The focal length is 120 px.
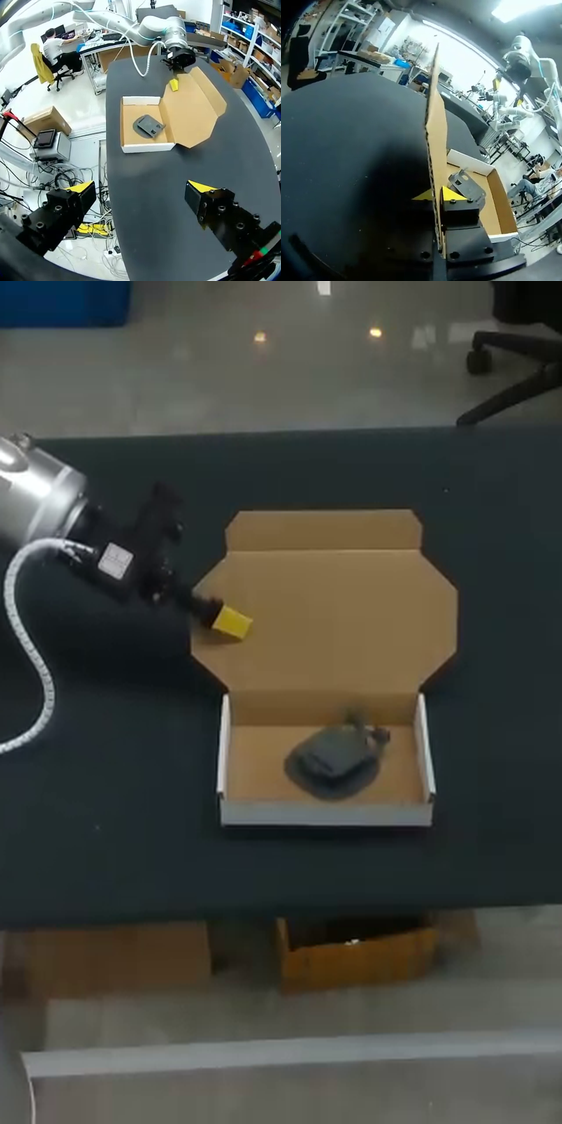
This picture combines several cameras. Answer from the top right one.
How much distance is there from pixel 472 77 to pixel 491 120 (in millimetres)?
2725

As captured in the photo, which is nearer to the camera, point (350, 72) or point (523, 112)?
point (523, 112)

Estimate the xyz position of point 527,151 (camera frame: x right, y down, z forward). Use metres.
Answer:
(4.770, 0.459, 4.043)

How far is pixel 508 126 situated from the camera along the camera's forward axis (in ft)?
4.961

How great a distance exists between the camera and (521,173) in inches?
121.68

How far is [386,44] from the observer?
3.095 m

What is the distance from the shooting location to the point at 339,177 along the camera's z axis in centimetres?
14.8

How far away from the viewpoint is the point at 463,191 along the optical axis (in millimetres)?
219

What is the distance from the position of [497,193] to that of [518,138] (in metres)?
5.696

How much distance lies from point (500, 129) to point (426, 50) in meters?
3.755

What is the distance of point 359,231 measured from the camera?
0.349 ft

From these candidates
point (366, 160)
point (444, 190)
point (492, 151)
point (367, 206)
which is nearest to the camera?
point (444, 190)

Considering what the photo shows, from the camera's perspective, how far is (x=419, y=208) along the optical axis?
7.4cm

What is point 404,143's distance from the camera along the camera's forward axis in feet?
0.938

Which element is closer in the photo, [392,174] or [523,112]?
[392,174]

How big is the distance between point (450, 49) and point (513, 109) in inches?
143.67

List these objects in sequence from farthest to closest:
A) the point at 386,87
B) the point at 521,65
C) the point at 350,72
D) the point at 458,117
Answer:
the point at 350,72 > the point at 458,117 > the point at 386,87 > the point at 521,65

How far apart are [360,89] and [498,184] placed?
1.770 ft

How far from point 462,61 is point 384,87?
4229mm

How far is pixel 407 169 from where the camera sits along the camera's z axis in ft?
0.750

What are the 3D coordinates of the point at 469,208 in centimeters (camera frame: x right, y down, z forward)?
(2.9, 4.3, 6.4)

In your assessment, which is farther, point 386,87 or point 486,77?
point 486,77

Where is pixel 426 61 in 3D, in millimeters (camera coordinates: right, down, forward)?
(61, -2848, 3772)
